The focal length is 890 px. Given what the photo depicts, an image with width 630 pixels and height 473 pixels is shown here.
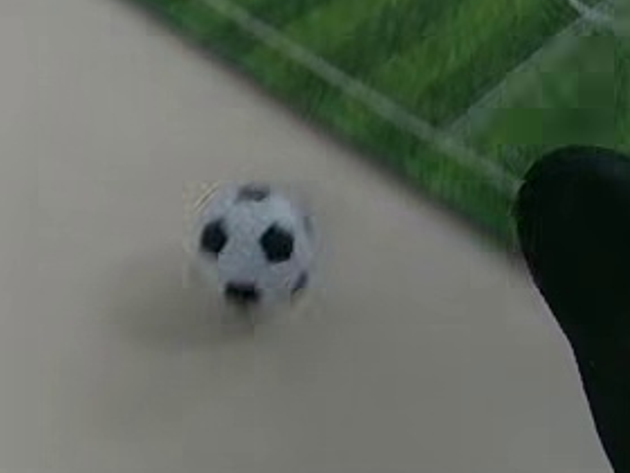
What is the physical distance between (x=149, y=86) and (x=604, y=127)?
10.5cm

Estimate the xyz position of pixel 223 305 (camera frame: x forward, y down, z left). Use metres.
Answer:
(0.165, 0.013, 0.017)

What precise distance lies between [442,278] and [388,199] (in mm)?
23

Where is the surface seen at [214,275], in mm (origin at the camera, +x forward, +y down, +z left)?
(164, 7, 19)

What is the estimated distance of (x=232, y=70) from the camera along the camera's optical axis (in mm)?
214

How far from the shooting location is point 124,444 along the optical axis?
5.63 inches

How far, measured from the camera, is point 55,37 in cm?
21.9

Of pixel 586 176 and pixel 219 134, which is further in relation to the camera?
pixel 219 134

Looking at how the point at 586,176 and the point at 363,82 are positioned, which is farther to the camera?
the point at 363,82

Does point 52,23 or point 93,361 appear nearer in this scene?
point 93,361

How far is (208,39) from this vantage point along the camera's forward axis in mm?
221

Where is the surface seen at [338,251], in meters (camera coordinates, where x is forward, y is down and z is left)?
(0.178, 0.003, -0.004)

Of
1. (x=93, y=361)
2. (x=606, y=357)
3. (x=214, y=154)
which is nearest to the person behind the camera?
(x=606, y=357)

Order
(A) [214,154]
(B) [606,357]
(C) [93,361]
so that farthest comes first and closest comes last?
(A) [214,154], (C) [93,361], (B) [606,357]

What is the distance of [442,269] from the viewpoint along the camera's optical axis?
0.582 ft

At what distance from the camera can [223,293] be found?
0.543 ft

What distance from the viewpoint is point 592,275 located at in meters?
0.095

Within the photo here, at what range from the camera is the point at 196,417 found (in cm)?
14.9

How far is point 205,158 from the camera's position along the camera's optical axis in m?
0.193

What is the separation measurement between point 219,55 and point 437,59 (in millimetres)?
54

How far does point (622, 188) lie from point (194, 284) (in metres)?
0.093

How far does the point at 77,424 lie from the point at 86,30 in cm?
11.6

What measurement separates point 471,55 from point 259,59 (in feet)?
0.173
